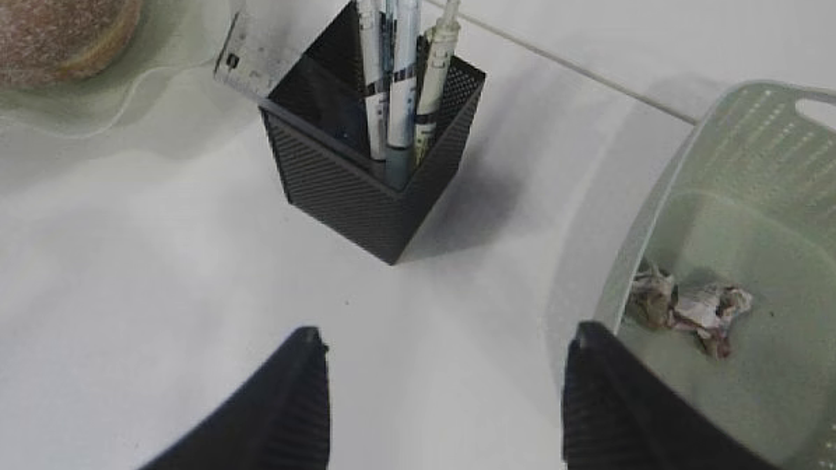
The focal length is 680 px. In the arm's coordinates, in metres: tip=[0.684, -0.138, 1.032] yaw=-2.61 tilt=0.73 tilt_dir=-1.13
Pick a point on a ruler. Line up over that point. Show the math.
Ruler: pixel (249, 51)
Spot straight below the gripper: (393, 387)
Offset right in the image ≈ -0.062 m
Offset up in the image ≈ 0.125 m
Image right, in the arm's axes = (cos(yaw), sin(yaw)) = (cos(-2.61), sin(-2.61)) = (-0.862, -0.507)
Image up, in the arm's axes = (-sin(yaw), cos(yaw)) = (0.507, -0.862)
Move = offset right × image right + offset up × image up = -0.062 × (-0.862, -0.507) + 0.125 × (0.507, -0.862) = (0.117, -0.076) m
Goal = tip + move = (0.684, -0.138) + (0.117, -0.076) = (0.801, -0.214) m
Distance to move = √(0.117² + (-0.076)²) = 0.140 m
Lined up already (within 0.02 m)? 0.140 ≥ 0.02, so no
